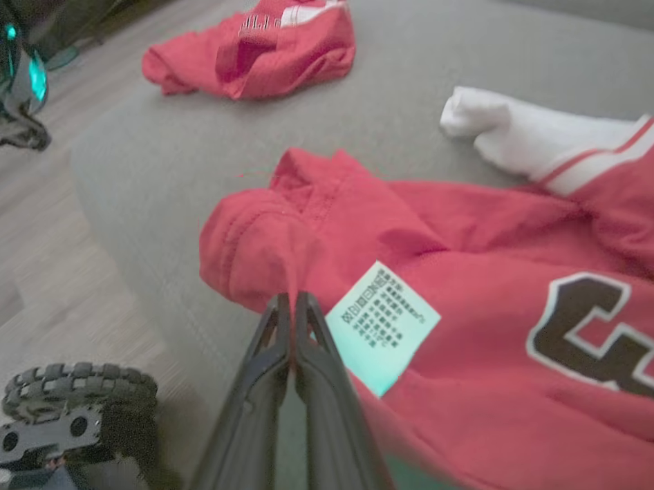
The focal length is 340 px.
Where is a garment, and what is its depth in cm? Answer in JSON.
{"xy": [279, 49], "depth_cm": 31.1}
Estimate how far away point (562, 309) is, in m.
0.150
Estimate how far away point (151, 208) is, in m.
0.325
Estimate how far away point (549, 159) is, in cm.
19.4
